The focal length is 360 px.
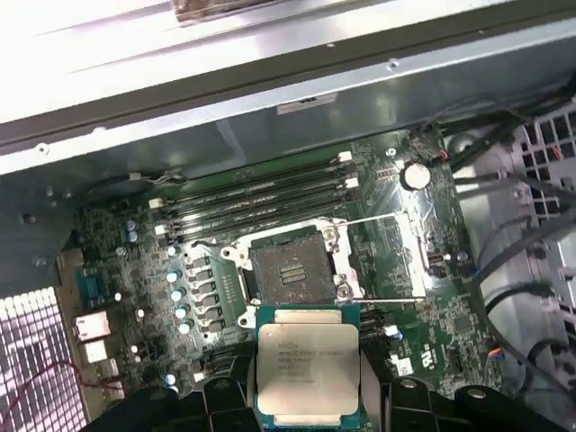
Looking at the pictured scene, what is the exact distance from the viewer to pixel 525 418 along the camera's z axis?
9.0 cm

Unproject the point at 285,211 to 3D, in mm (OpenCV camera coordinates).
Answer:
(-2, -7, 283)

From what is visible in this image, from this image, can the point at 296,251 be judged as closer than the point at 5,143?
No

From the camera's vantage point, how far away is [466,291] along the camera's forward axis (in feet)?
0.937

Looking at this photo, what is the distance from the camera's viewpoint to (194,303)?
28.4cm

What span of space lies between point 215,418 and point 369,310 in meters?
0.211

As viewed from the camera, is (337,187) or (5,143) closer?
(5,143)

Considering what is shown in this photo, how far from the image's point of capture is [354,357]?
0.478 ft

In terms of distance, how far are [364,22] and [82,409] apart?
0.374 metres

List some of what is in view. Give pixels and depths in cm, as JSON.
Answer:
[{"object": "open black-framed socket", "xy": [290, 270], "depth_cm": 28.2}, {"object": "cpu", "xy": [308, 369], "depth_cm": 14.7}]

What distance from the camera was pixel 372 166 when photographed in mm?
287

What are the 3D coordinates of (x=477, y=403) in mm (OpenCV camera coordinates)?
(52, 51, 97)

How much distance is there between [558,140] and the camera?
25.2 cm

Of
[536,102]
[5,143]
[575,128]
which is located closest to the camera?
[5,143]

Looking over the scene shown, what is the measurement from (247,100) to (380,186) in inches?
6.93

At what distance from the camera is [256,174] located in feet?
0.938

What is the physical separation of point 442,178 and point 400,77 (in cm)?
16.9

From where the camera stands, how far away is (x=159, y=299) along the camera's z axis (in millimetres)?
284
